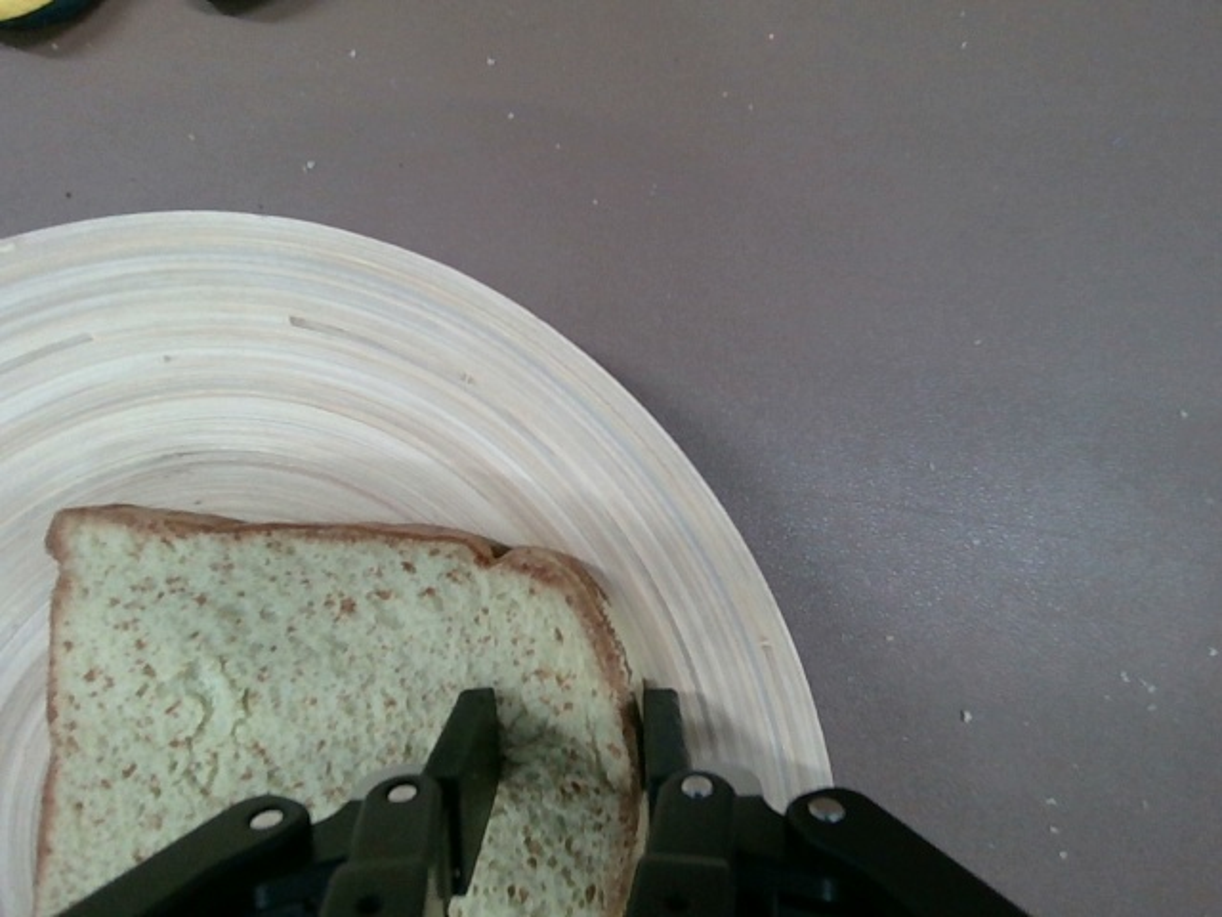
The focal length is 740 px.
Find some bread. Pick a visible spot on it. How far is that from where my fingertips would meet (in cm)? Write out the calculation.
Where the fingertips would meet: pixel (566, 730), depth ≈ 16.4 cm
Bread: pixel (235, 660), depth ≈ 16.8 cm
Ahead = object depth − fingertip depth = 16.8 − 16.4 = 0.4 cm
Right of the fingertips ≈ -7.6 cm
Down from the fingertips ≈ -1.4 cm
Straight-line distance = √(ahead² + right² + down²) = √(0.4² + (-7.6)² + (-1.4)²) = 7.7 cm
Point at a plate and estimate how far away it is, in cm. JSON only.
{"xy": [235, 363], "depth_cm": 18.6}
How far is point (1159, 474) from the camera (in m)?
0.190
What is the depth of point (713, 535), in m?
0.158
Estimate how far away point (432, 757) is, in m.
0.132
